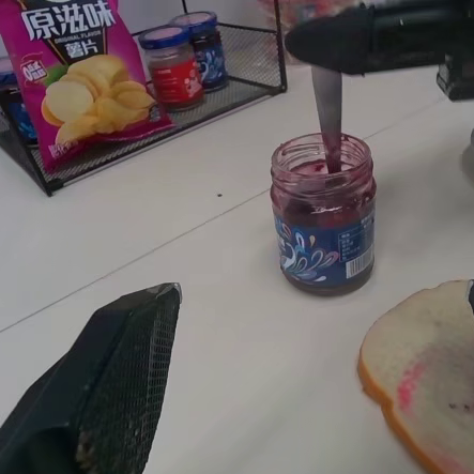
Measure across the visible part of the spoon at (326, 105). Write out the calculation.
Physical span ~ 4.9 cm
Edges: (326, 70), (326, 164)
Span in pixels = 164 - 70 = 94 px
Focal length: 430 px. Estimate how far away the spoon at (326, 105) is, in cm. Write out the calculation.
Distance from the camera = focal length * physical span / span in pixels = 430 * 4.9 / 94 = 22.4 cm
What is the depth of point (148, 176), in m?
0.40
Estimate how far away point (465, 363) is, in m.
0.20
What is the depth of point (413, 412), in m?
0.18
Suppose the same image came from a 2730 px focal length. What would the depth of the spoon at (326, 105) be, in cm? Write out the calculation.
Distance from the camera = focal length * physical span / span in pixels = 2730 * 4.9 / 94 = 142.3 cm
